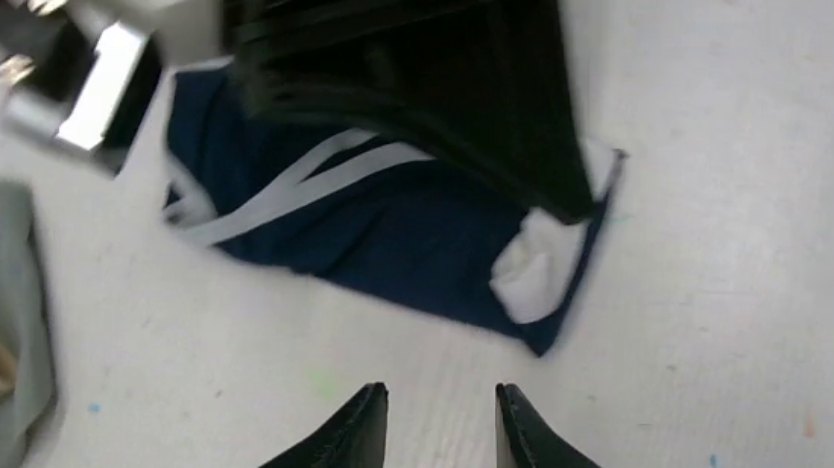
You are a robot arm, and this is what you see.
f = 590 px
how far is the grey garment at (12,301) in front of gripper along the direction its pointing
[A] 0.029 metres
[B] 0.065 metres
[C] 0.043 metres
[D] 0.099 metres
[D]
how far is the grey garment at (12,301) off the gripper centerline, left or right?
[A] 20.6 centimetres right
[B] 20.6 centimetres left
[B]
